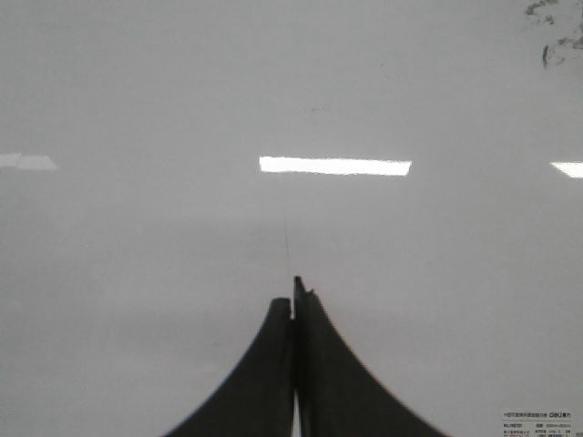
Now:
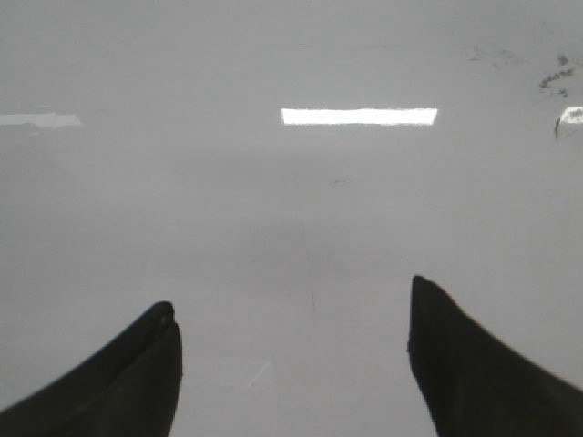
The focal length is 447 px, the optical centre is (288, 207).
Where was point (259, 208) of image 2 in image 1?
[227, 136]
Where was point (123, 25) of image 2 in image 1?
out of view
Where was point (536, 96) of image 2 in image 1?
[523, 23]
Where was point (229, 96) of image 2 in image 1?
[198, 16]
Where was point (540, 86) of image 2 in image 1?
[526, 12]
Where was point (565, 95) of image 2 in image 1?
[551, 22]
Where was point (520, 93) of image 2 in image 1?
[506, 19]
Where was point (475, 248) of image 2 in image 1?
[464, 179]
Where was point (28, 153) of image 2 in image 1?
out of view
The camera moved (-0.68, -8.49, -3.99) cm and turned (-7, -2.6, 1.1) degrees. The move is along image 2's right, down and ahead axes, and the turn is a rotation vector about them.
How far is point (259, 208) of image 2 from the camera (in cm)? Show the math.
Same point in image 1: (227, 136)
Lens distortion: small
Corrected for the turn = (227, 136) rotated by (7, 2.6, -1.1) degrees = (244, 80)
Parallax in y = 80 - 208 = -128 px
Pixels from centre = 80 - 207 = -127 px
Depth = (focal length · move down - pixels from centre · move ahead) / parallax = (447 · (-8.49) - (-127) · (-3.99)) / (-128) = (-3795.03 - 506.73) / (-128) = -4301.76 / (-128) = 33.6 cm
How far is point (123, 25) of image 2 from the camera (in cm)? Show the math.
Same point in image 1: out of view, so can't triangulate
Depth ≈ 33.9 cm
